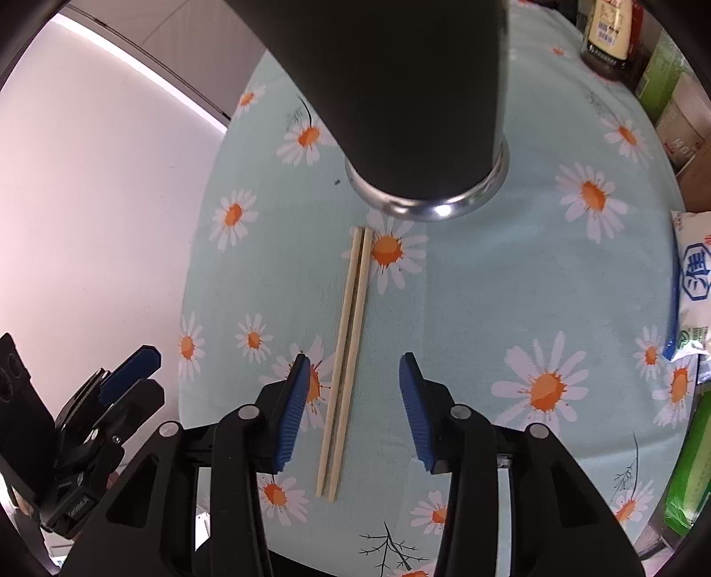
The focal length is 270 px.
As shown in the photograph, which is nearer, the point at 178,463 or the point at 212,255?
the point at 178,463

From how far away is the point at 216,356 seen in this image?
0.681 feet

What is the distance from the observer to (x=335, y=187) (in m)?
0.190

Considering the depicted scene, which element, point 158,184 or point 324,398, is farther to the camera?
point 158,184

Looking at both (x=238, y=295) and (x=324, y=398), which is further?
(x=238, y=295)

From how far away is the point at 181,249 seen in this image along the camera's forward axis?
4.096ft

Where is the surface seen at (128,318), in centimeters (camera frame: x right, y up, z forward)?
(-106.3, -11.1, 96.8)

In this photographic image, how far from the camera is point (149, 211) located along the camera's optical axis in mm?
1027

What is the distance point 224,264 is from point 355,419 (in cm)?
16.5

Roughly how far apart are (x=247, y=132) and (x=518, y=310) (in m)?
0.300

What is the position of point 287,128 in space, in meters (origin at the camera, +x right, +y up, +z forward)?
(-0.062, 0.159, 0.222)

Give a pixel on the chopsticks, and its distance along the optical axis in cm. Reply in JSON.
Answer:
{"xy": [353, 351], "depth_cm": 16.5}

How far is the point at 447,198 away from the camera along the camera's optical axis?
0.491ft

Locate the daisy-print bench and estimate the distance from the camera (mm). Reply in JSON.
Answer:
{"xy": [489, 288], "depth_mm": 143}

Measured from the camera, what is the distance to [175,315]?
1240 mm

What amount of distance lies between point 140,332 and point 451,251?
1422 millimetres

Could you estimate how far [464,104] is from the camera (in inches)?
3.14

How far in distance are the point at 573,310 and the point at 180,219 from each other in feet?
5.166

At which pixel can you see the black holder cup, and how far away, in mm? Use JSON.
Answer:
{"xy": [417, 101], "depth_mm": 78}

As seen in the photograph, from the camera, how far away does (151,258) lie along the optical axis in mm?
1078
